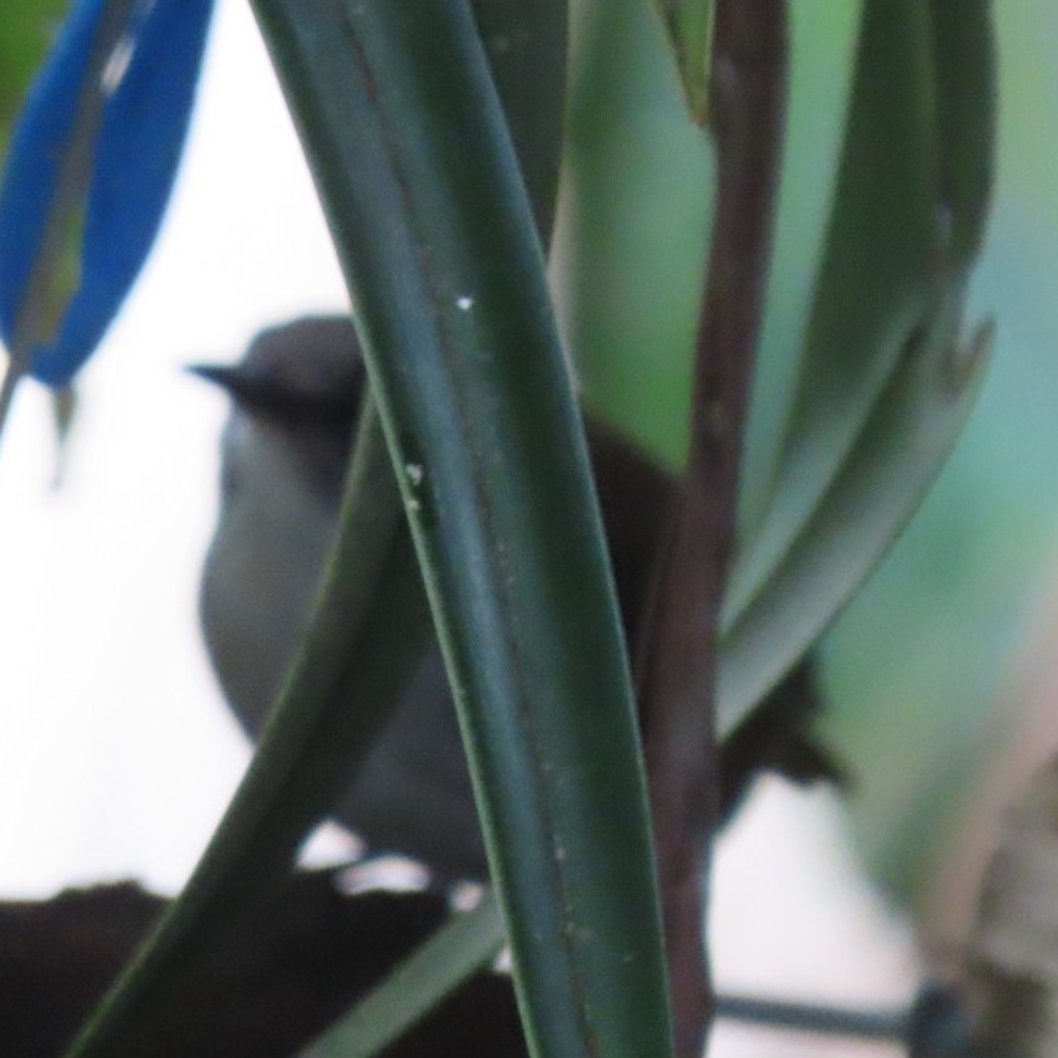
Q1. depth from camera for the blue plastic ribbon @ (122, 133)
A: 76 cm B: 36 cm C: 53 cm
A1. B

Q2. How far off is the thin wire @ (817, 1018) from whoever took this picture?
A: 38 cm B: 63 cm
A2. A

